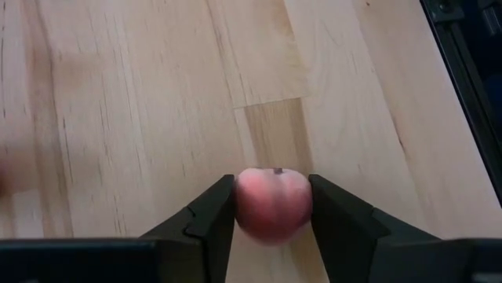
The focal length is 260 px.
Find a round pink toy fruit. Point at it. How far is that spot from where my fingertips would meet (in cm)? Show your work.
Where the fingertips would meet: pixel (276, 188), depth ≈ 11.0 cm
Round pink toy fruit: pixel (272, 189), depth ≈ 9.2 cm
Ahead = object depth - fingertip depth = 9.2 - 11.0 = -1.8 cm
Right of the fingertips ≈ -0.3 cm
Down from the fingertips ≈ -0.3 cm
Distance = sqrt(ahead^2 + right^2 + down^2) = sqrt((-1.8)^2 + (-0.3)^2 + (-0.3)^2) = 1.8 cm
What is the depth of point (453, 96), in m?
0.155
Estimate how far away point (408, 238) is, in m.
0.057
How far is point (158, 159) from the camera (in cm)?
11.6
